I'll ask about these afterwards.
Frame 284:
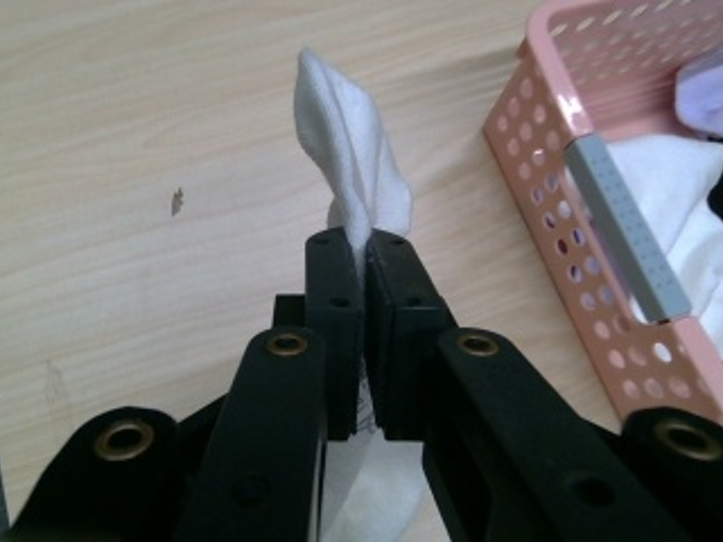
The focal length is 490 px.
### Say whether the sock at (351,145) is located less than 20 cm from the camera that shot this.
yes

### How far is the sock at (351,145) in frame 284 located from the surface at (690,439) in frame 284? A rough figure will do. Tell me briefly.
Around 9 cm, point to point.

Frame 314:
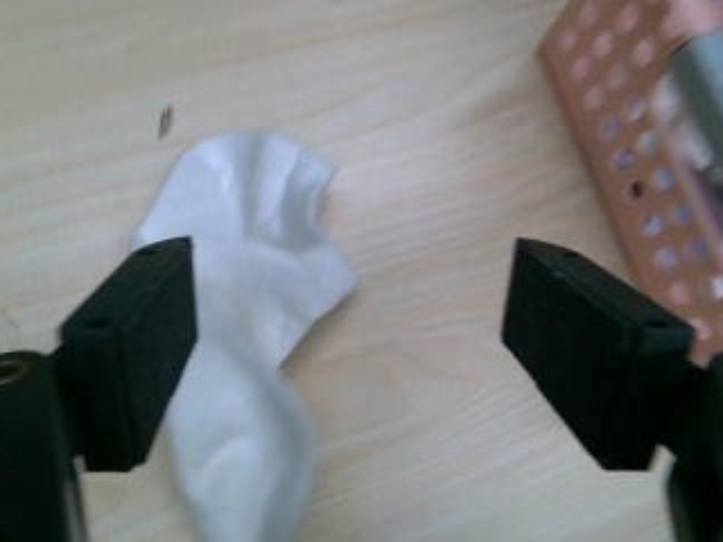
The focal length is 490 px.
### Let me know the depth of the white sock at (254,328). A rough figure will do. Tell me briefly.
About 20 cm from the camera.

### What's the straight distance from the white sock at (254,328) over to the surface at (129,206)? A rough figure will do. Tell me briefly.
Close to 7 cm.

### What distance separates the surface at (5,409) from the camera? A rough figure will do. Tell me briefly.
Approximately 6 cm.

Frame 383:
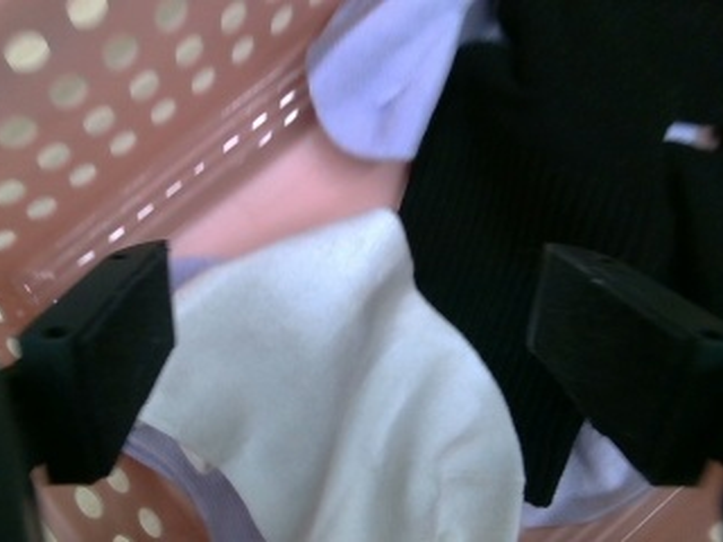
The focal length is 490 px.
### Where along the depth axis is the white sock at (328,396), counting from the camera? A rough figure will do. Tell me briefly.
It's 12 cm away.

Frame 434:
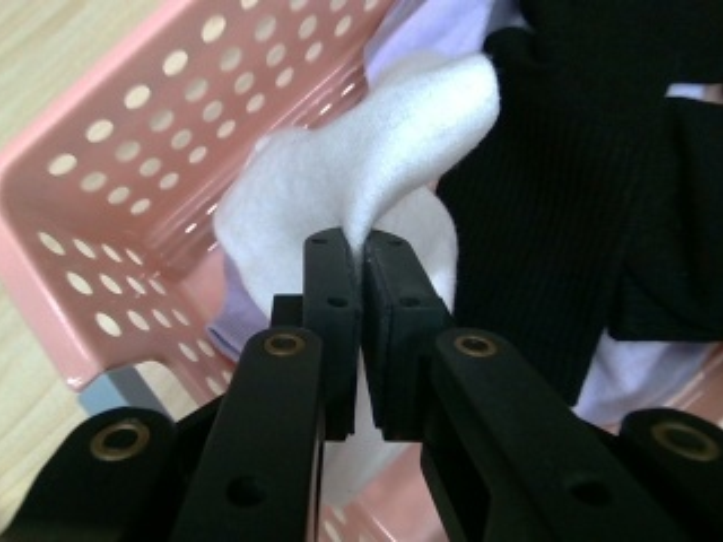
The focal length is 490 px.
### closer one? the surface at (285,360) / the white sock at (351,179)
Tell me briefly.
That's the surface at (285,360).

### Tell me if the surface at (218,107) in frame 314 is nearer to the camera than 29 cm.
yes

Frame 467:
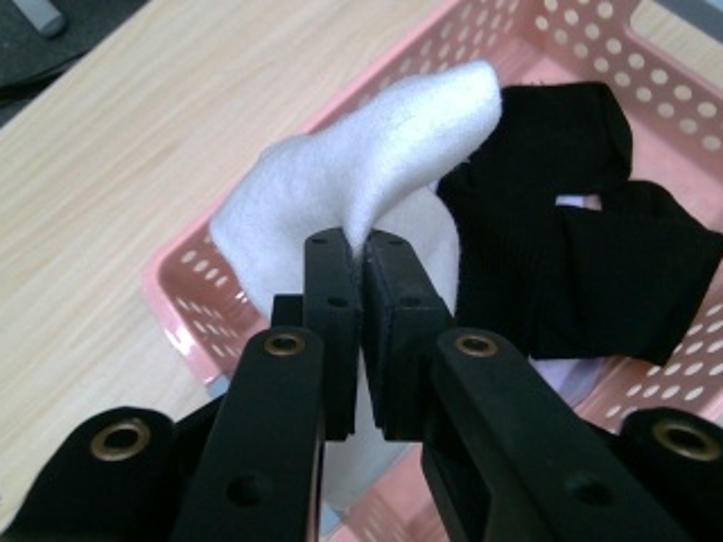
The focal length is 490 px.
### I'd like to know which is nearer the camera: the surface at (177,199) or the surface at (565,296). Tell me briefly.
Looks like the surface at (565,296).

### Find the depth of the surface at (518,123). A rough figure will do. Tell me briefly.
Roughly 30 cm.

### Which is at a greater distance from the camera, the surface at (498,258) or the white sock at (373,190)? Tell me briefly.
The surface at (498,258), it's more distant.

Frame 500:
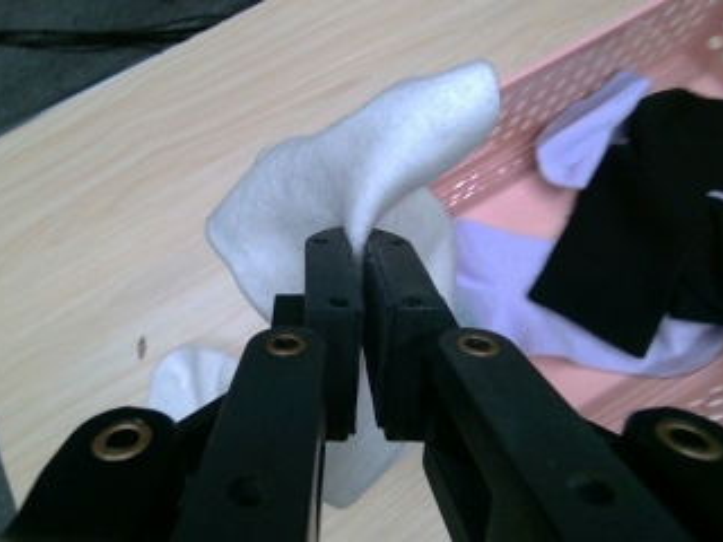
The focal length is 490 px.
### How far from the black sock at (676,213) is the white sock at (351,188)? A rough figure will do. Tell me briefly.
About 27 cm.

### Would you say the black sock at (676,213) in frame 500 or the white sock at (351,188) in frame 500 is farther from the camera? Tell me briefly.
That's the black sock.

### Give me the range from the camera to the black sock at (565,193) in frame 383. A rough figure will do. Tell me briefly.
I'd say 14 cm.

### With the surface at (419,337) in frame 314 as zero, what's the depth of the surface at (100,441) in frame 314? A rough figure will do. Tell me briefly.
-14 cm.

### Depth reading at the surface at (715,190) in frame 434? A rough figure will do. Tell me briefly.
About 17 cm.

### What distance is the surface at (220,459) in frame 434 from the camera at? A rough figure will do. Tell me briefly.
Maybe 5 cm.

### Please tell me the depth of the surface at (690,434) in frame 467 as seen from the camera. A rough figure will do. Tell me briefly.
Somewhere near 6 cm.

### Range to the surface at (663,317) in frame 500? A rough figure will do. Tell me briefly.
About 30 cm from the camera.

